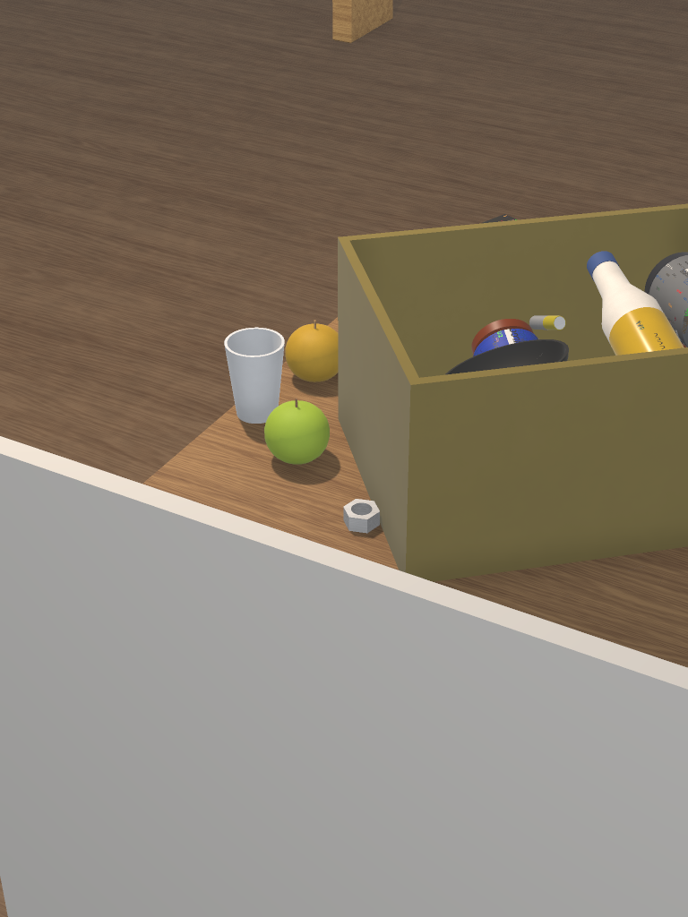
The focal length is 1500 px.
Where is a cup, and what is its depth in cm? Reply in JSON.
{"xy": [255, 372], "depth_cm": 160.4}
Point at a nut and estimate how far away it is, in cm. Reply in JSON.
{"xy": [361, 516], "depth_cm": 147.7}
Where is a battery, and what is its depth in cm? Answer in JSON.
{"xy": [547, 322], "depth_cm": 151.0}
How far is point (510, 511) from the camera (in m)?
1.391
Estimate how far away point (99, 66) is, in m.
4.420
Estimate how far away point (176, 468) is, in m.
1.576
